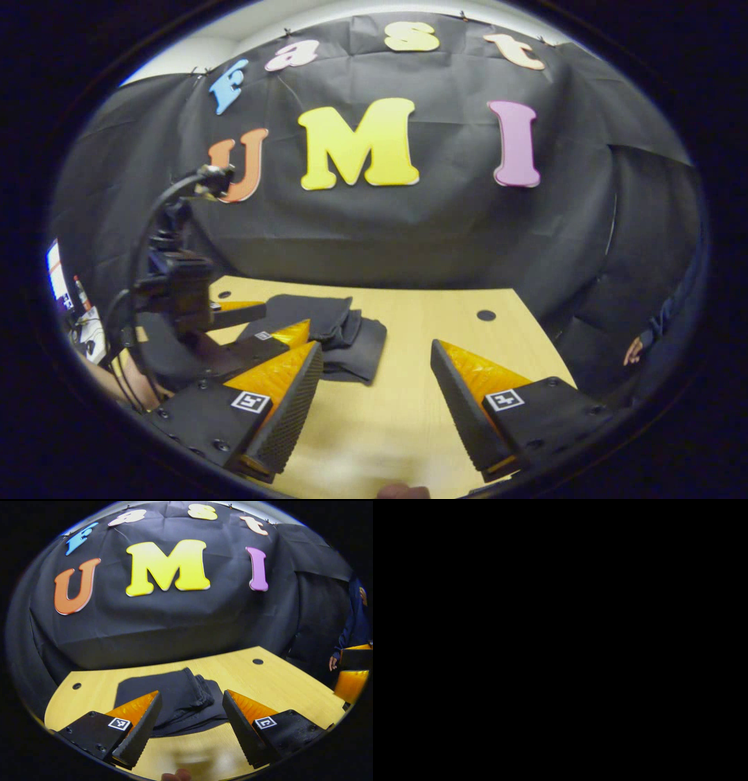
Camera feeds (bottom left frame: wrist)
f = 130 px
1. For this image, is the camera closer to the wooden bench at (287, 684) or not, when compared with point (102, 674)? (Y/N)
Y
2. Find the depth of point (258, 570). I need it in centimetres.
Its depth is about 47.8 centimetres.
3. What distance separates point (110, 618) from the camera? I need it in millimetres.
Roughly 463 millimetres.
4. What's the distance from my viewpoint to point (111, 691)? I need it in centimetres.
I'd say 35.1 centimetres.
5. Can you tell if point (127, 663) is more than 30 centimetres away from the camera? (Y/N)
Y
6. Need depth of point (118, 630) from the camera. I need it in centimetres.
Around 48.3 centimetres.
